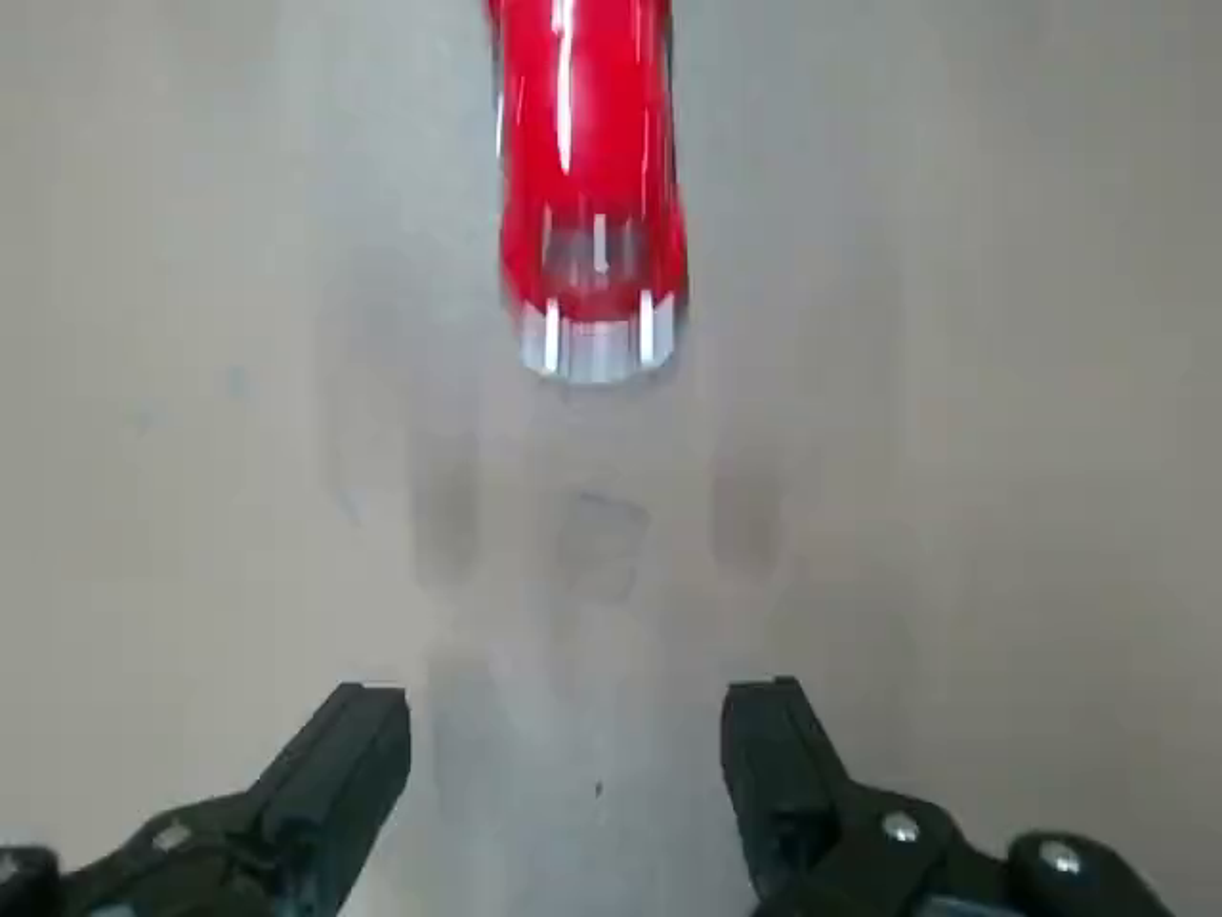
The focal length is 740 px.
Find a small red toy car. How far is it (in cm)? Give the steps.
Location: (592, 224)
Opposite edges: (505, 194), (677, 186)
Size in the image = √((677 - 505)² + (194 - 186)²) = 172 px
Actual size ≈ 4.1 cm
Distance from the camera = focal length × actual size / size in the image = 740 × 4.1 / 172 = 17.6 cm
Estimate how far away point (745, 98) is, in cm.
19.4
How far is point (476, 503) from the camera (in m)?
0.204
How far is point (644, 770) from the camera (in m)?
0.212
